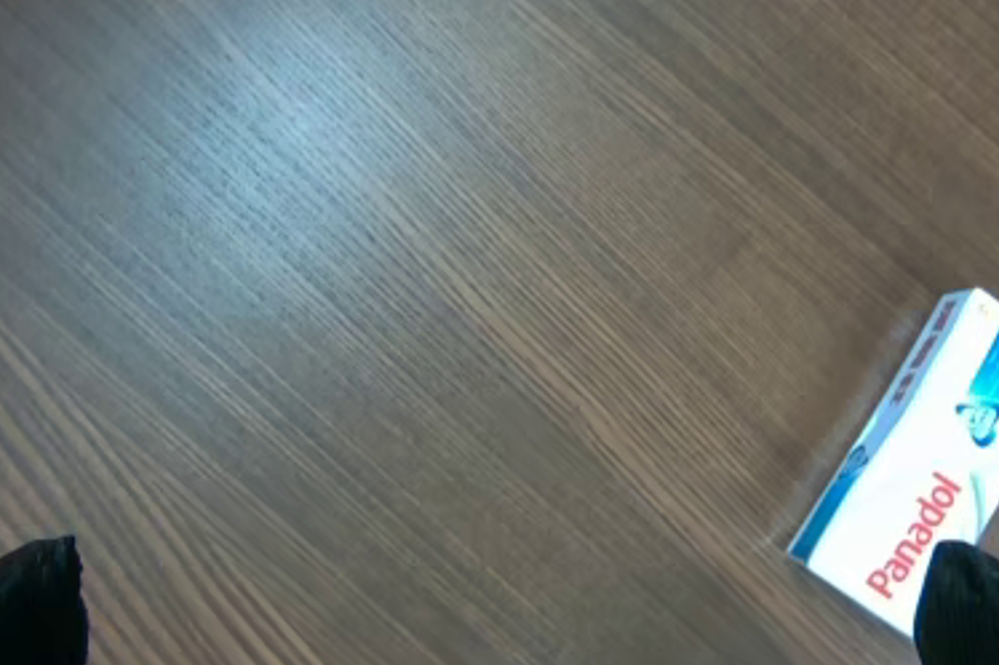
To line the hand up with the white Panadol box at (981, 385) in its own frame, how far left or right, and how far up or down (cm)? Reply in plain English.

The alignment correction needed for the white Panadol box at (981, 385) in the gripper's own frame is 17.1 cm right and 9.8 cm down.

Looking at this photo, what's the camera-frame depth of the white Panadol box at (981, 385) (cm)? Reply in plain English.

The camera's distance to the white Panadol box comes out to 30.9 cm.

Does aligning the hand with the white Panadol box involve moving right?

Yes.

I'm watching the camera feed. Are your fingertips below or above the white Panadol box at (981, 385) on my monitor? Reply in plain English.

The fingertips appear below the white Panadol box at (981, 385) in the photo.

